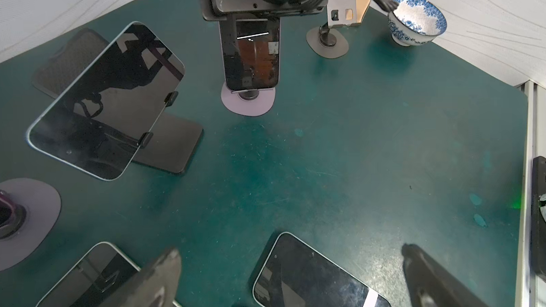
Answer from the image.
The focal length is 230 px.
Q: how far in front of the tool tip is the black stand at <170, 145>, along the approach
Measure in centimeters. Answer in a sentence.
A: The black stand at <170, 145> lies ahead of the gripper tips, along the gripper axis, by 19.4 cm.
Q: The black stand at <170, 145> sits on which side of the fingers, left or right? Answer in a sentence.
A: Compared with the jaws, the black stand at <170, 145> is off to the left.
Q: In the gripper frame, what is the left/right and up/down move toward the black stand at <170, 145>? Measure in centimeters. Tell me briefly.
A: It's 15.2 cm left and 6.0 cm down.
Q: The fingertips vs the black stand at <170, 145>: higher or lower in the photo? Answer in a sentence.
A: In the photo, the fingertips appear lower than the black stand at <170, 145>.
